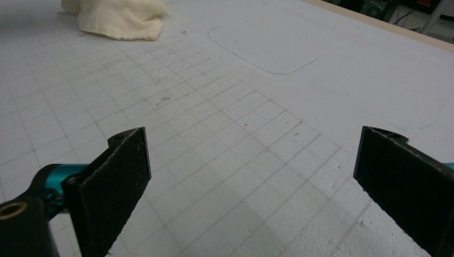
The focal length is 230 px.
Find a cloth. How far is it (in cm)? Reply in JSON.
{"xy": [119, 18], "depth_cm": 30.7}
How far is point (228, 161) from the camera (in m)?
0.178
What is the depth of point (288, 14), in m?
0.380
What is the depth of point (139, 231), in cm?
14.1
